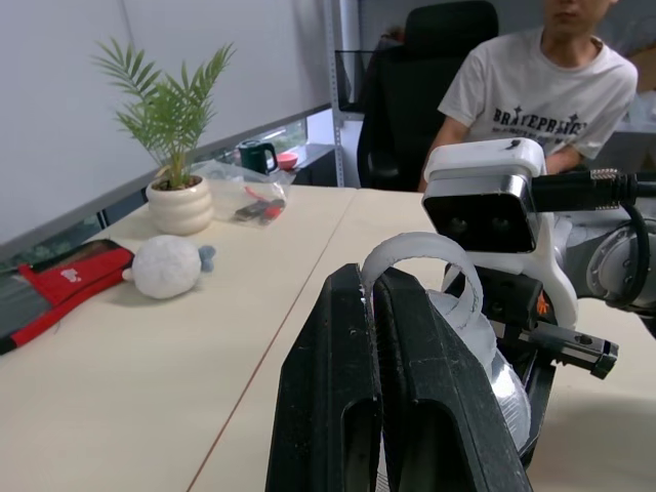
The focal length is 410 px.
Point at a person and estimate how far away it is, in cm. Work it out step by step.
Location: (543, 93)
Opposite edges: (463, 63), (634, 97)
Size in pixels = √((634 − 463)² + (97 − 63)²) = 174 px
True size ≈ 44.4 cm
Distance from the camera = focal length × true size / size in pixels = 410 × 44.4 / 174 = 104.6 cm
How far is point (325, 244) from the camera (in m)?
0.599
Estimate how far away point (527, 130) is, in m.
1.111
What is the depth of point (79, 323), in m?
0.445
